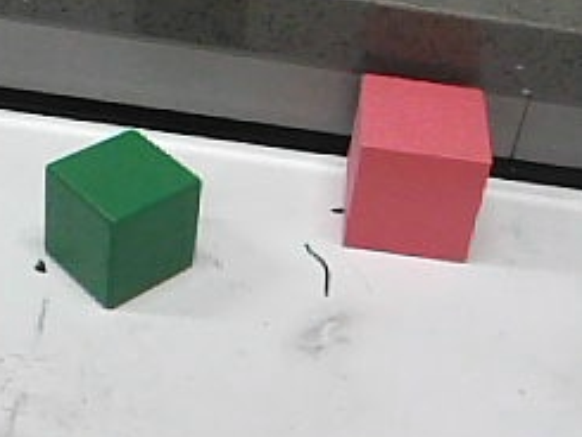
The estimated depth of the red cube at [421, 150] from the camera is 51.1 cm.
The red cube at [421, 150] measures 6.1 cm across.
